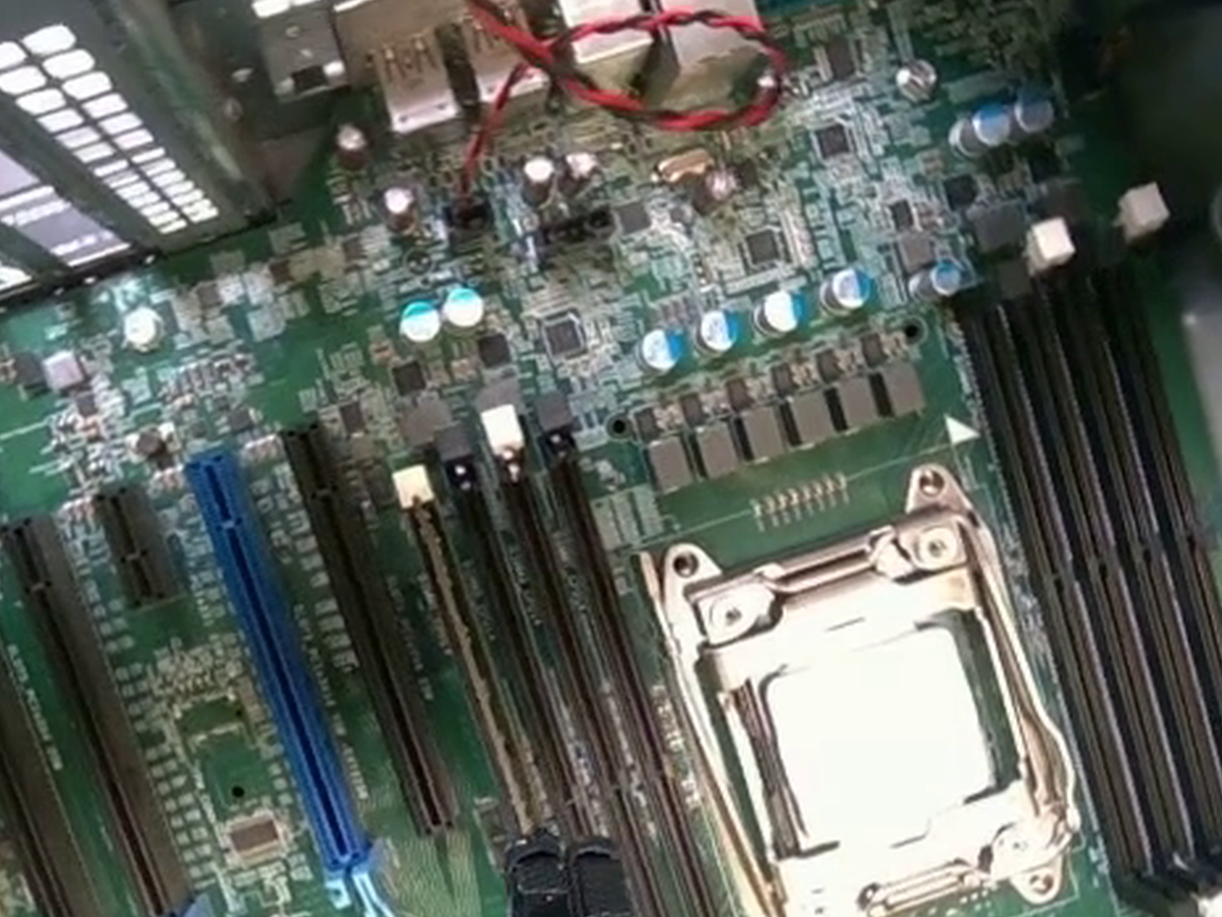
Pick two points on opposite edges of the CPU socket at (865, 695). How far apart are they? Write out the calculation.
Real size ≈ 8.1 cm
Endpoints: (822, 549), (927, 902)
Apparent size = √((927 − 822)² + (902 − 549)²) = 368 px
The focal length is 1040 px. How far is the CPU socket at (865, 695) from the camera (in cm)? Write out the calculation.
Distance = focal length × real size / apparent size = 1040 × 8.1 / 368 = 22.9 cm
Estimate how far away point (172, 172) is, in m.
0.171
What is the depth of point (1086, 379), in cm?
21.7
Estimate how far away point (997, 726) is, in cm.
22.7
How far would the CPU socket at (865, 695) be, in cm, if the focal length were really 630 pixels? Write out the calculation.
Distance = focal length × real size / apparent size = 630 × 8.1 / 368 = 13.9 cm
